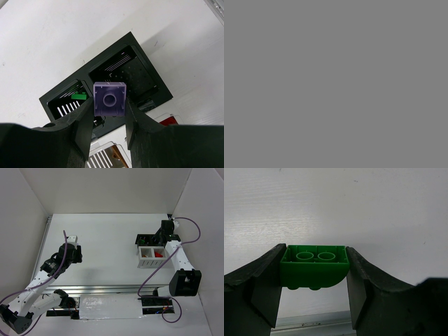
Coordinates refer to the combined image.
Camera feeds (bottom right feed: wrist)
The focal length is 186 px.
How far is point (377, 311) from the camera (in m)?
0.066
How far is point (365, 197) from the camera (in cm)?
35.1
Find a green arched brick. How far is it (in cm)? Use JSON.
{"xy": [315, 266], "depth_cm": 12.3}
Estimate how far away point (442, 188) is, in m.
0.361
